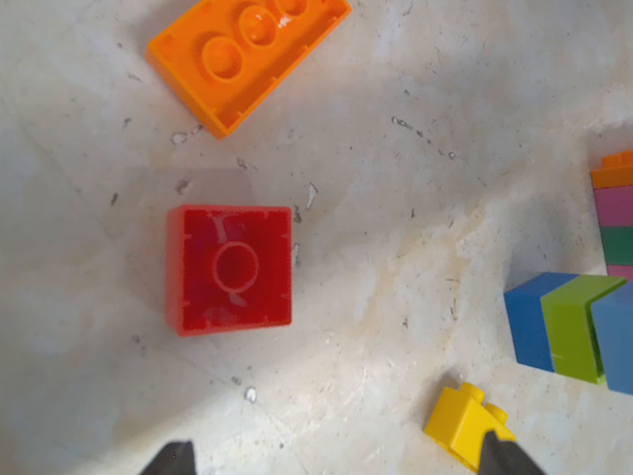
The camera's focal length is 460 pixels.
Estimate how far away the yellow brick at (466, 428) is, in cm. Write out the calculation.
True span ≈ 2.2 cm
Edges: (448, 452), (486, 404)
Apparent span = √((486 - 448)² + (452 - 404)²) = 61 px
Distance from the camera = focal length · true span / apparent span = 460 · 2.2 / 61 = 16.6 cm
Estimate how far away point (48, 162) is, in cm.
12.4
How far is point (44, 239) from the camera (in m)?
0.122
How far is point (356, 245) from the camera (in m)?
0.169
